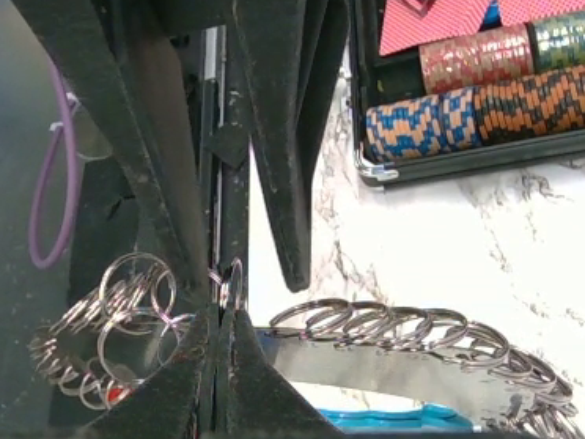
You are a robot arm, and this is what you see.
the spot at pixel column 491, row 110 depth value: 390mm
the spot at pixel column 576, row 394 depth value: 343mm
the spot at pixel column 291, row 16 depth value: 119mm
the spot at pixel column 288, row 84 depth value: 126mm
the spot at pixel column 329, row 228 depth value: 438mm
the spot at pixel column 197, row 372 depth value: 102mm
